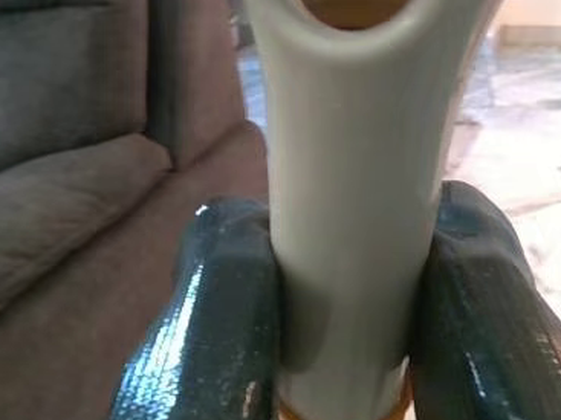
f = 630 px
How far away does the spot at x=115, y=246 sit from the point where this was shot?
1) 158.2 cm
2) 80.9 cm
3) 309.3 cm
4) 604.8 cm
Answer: 2)
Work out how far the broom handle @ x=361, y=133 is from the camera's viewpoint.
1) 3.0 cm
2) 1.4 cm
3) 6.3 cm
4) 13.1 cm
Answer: 3)
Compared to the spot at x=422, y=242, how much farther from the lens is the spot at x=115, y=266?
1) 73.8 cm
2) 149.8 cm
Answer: 1)
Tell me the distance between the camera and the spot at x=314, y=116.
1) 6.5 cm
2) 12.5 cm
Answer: 1)
